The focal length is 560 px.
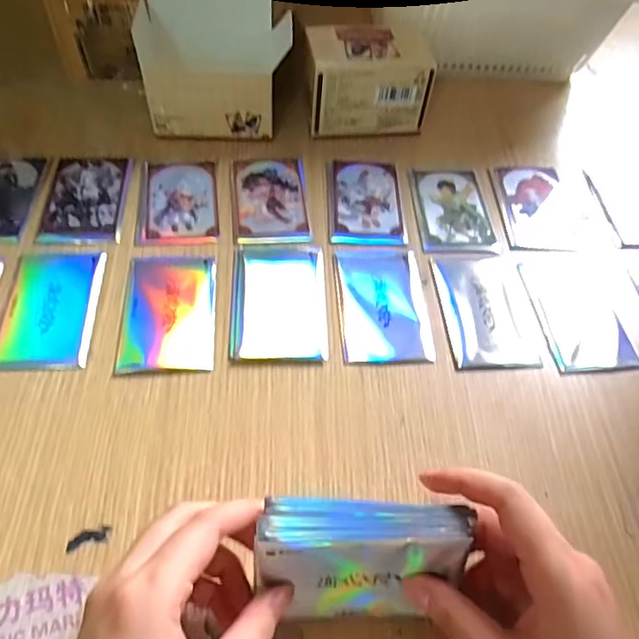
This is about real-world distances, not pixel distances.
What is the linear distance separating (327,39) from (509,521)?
40.5cm

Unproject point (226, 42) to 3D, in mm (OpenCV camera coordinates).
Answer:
(-78, -234, 477)

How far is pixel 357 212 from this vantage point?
0.446 m

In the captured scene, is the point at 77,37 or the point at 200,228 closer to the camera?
the point at 200,228

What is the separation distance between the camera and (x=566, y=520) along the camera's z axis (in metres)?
0.318

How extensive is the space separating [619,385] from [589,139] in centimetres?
27.9

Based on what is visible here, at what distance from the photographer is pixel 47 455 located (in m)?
0.320

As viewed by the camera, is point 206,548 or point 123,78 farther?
point 123,78

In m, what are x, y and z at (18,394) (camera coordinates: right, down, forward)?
(-0.182, 0.045, 0.341)

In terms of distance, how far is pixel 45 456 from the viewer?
1.048 ft

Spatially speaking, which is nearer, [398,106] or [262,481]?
[262,481]

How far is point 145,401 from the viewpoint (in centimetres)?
34.3

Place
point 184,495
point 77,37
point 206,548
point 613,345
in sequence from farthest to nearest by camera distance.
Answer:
point 77,37, point 613,345, point 184,495, point 206,548

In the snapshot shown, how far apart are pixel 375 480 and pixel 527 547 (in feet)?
0.340

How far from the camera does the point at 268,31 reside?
478 millimetres

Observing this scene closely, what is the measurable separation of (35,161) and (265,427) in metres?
0.300

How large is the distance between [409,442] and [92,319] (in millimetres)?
220

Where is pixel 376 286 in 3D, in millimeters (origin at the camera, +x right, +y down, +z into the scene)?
(40, -24, 404)

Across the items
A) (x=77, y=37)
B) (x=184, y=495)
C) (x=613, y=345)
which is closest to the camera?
(x=184, y=495)

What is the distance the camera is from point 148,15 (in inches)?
17.97

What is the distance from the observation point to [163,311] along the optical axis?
0.380 m

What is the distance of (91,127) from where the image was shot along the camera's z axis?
500mm

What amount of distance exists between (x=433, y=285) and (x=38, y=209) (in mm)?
302
